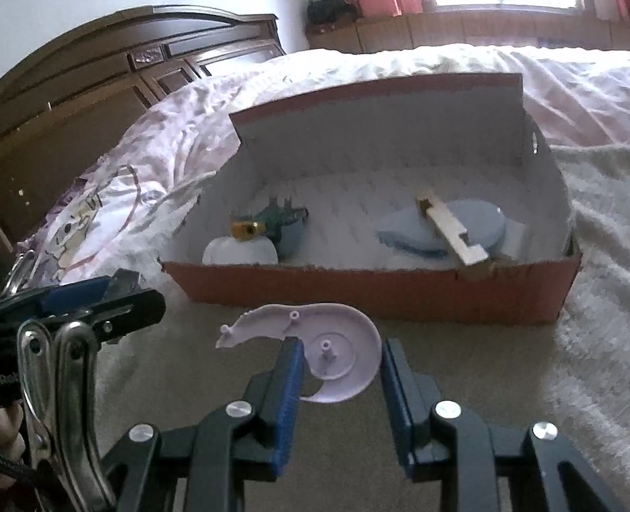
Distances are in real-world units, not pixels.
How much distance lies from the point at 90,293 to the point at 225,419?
176 millimetres

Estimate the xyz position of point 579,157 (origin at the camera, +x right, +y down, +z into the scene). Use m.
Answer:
(0.249, -0.097, 0.225)

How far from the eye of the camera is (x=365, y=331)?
0.13 m

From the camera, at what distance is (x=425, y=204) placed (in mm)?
180

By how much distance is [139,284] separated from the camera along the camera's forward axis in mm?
163

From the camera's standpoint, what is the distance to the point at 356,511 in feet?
0.40

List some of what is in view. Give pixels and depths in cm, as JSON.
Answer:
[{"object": "wooden strip", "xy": [450, 232], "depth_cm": 14.7}, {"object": "thin lilac spiral-shaped housing", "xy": [336, 351], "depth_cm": 12.5}, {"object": "white container", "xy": [240, 252], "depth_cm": 21.9}, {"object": "open red cardboard box", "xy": [368, 291], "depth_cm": 17.2}]

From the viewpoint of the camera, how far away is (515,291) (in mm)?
138

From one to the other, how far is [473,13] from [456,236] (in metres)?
2.38

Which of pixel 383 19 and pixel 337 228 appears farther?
pixel 383 19

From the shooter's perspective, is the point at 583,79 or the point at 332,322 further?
the point at 583,79

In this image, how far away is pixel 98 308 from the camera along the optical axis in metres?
0.13

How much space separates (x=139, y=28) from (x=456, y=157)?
1394mm

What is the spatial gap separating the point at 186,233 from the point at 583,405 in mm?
308

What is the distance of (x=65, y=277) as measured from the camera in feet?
1.23

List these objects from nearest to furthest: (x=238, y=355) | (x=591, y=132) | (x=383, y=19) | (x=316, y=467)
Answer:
(x=316, y=467), (x=238, y=355), (x=591, y=132), (x=383, y=19)

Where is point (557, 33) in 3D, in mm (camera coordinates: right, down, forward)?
(1588, -1532, 1338)

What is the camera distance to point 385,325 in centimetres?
18.8
